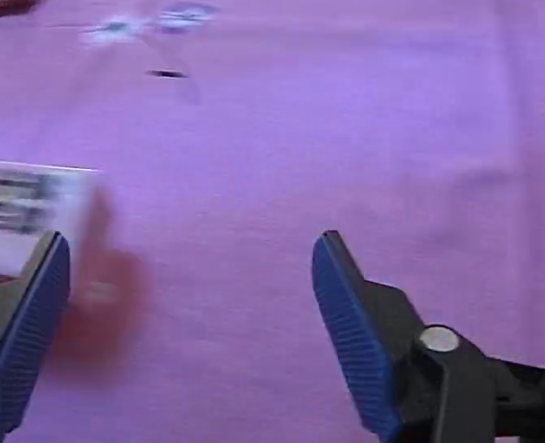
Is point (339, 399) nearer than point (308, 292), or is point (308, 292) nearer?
point (339, 399)

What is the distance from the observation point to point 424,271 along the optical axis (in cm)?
19.4

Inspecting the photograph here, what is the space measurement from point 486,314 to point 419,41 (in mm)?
182

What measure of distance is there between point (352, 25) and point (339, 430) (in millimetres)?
246

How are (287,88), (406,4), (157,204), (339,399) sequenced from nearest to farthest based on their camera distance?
1. (339,399)
2. (157,204)
3. (287,88)
4. (406,4)

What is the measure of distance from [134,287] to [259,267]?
2.07 inches

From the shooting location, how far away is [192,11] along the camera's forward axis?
0.343 meters

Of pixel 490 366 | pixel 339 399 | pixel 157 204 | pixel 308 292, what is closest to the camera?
pixel 490 366

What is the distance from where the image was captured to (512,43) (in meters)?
0.275

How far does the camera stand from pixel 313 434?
0.527 ft

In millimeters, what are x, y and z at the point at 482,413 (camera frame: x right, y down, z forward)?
(33, 30, 68)

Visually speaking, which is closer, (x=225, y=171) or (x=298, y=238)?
(x=298, y=238)

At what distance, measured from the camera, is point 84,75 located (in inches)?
12.16

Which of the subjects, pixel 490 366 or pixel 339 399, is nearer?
pixel 490 366

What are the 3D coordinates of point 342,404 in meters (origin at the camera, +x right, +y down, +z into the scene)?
(0.026, 0.064, 0.166)

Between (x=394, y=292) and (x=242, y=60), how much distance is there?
0.756 ft

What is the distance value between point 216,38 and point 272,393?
0.773 feet

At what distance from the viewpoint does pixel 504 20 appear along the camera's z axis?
0.290 meters

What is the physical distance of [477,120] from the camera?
0.786 feet

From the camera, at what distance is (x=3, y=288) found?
88 millimetres

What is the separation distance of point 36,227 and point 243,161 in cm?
11.0

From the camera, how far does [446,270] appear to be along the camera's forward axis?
0.631 ft

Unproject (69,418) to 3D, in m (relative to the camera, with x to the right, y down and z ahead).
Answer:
(-0.072, 0.078, 0.168)
